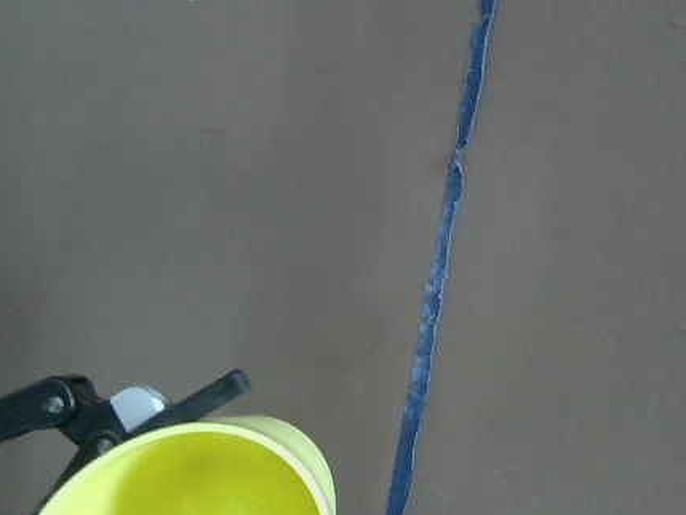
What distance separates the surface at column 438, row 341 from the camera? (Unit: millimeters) 353 mm
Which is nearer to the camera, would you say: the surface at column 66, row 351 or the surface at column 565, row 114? The surface at column 565, row 114
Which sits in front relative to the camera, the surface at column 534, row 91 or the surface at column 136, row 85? The surface at column 534, row 91
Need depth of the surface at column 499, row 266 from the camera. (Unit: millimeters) 337 mm
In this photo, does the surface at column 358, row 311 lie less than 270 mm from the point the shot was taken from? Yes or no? No
